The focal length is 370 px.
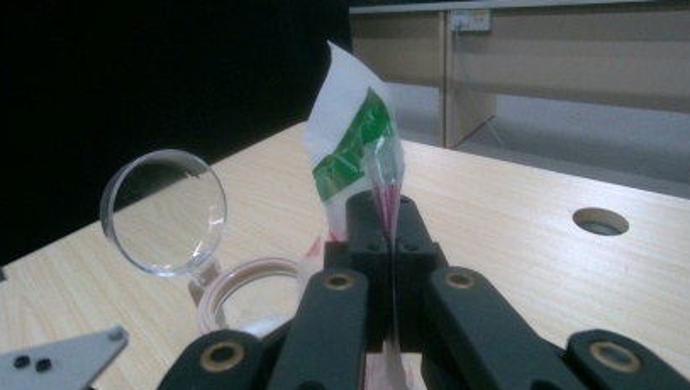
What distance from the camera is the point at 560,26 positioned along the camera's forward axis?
1.38 metres

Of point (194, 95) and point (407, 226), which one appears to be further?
point (194, 95)

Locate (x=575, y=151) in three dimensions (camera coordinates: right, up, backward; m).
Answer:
(1.081, 0.203, -1.727)

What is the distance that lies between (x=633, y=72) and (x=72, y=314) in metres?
1.70

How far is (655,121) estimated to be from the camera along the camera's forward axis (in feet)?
6.14

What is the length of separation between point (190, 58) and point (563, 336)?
874 millimetres

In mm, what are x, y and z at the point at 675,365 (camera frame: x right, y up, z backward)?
(228, -117, -255)

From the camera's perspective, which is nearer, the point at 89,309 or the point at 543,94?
the point at 89,309

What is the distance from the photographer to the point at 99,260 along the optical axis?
0.45 m

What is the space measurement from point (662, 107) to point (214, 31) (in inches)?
59.52

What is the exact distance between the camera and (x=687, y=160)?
5.112ft

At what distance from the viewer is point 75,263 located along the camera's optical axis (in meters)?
0.45

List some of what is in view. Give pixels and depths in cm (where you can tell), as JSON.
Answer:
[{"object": "bag", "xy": [361, 134]}, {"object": "jar", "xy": [248, 297], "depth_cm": 25.2}]

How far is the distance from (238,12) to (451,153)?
2.256 ft

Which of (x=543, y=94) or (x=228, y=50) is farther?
(x=543, y=94)

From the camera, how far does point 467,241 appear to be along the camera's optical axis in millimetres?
387

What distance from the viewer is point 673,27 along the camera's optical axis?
1.20m

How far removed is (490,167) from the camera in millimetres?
507
